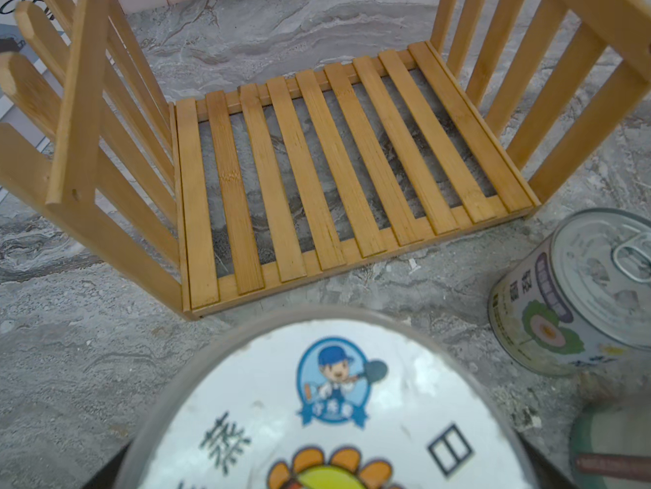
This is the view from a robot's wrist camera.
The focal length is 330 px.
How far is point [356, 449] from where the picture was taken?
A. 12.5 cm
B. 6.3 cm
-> B.
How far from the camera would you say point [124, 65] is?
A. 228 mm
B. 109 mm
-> A.
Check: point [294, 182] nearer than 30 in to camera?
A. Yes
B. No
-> A.
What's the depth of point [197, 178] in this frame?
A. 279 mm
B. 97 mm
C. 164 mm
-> A.
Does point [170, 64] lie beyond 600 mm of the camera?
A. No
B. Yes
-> A.
